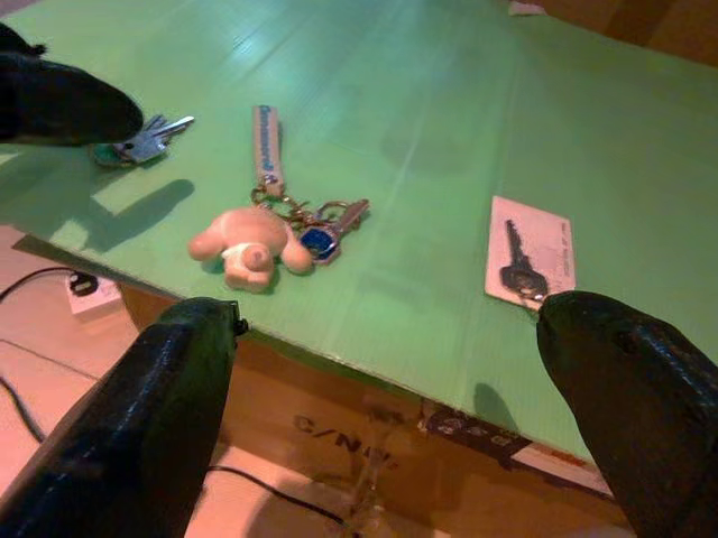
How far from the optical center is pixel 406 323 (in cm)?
22.0

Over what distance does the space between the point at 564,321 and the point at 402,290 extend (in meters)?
0.140

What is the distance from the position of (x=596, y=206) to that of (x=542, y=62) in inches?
7.19

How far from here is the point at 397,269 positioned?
0.777 feet

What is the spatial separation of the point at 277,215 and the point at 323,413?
26.9 cm

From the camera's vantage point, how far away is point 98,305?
0.773 m

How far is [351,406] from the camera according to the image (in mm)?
392

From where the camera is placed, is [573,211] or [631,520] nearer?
[631,520]

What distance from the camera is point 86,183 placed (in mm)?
234

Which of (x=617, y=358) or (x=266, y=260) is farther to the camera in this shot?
(x=266, y=260)

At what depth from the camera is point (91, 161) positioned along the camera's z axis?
0.242m

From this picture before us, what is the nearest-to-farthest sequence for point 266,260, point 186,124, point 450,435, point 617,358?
point 617,358, point 266,260, point 450,435, point 186,124

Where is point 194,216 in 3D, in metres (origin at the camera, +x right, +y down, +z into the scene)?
(-0.083, -0.026, 0.232)

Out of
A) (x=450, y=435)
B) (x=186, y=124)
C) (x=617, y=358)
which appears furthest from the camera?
(x=186, y=124)

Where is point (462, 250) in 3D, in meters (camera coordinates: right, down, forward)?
(0.058, -0.010, 0.252)

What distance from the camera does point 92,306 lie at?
770 millimetres

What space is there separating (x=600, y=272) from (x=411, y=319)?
0.122 m

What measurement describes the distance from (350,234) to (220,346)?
16.1cm

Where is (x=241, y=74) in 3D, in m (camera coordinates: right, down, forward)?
(-0.080, -0.134, 0.313)

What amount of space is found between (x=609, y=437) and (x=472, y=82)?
34.0 centimetres

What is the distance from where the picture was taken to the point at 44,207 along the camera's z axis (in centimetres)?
22.2

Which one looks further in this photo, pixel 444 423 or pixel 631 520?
pixel 444 423

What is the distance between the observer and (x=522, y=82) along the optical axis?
1.241 ft
